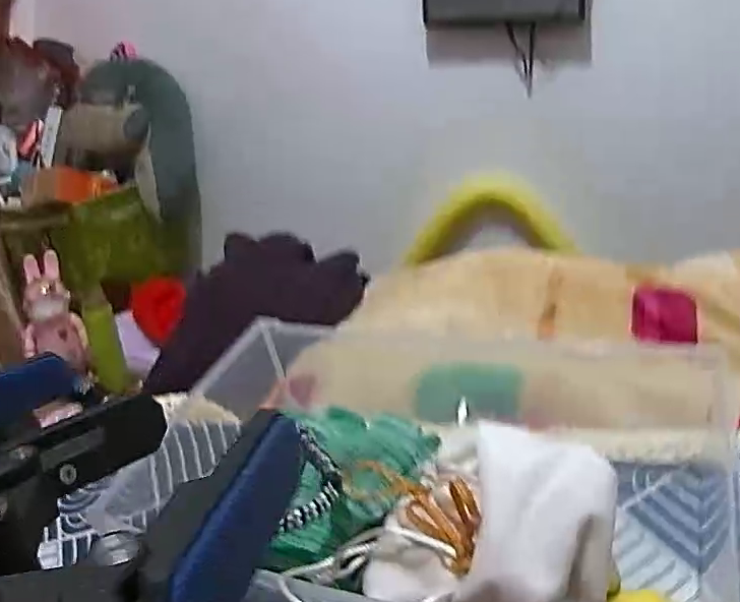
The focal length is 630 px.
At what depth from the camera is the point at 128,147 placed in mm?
1716

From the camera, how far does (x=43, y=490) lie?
13.5 centimetres

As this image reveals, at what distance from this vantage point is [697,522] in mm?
256

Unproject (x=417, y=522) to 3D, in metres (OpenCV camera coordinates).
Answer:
(0.014, 0.077, 0.210)

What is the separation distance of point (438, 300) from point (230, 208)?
1.24m

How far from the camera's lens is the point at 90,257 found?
5.148 ft

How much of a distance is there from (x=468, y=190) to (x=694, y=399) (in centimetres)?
136.5

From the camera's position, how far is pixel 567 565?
16.6 cm

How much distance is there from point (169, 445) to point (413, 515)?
135 mm

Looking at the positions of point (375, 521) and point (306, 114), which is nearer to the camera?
point (375, 521)

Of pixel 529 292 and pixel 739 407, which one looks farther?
pixel 529 292

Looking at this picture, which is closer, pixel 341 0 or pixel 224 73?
pixel 341 0

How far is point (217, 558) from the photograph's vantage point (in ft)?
0.30

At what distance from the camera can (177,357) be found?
0.89 meters

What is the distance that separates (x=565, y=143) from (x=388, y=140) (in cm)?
46.7

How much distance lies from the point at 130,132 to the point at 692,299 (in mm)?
1544

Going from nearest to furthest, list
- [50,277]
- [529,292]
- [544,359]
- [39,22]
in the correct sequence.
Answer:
[544,359]
[529,292]
[50,277]
[39,22]

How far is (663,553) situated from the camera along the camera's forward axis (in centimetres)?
24.9

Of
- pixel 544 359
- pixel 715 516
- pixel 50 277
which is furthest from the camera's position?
pixel 50 277

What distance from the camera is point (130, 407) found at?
170 millimetres

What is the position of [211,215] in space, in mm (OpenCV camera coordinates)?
(-505, -258, 1930)

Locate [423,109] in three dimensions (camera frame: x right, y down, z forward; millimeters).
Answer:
(127, -491, 1570)

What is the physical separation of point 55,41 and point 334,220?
1.12 metres
